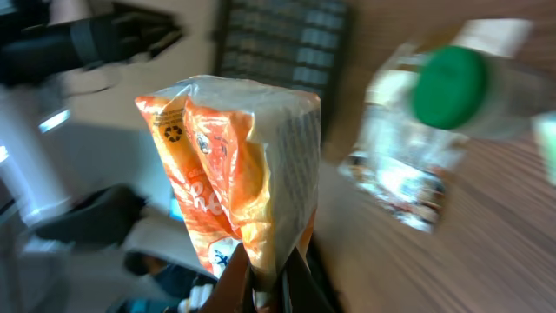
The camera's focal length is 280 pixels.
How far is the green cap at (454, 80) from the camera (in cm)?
20.3
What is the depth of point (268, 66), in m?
0.536
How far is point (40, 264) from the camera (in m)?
3.016
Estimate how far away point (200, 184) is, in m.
0.095
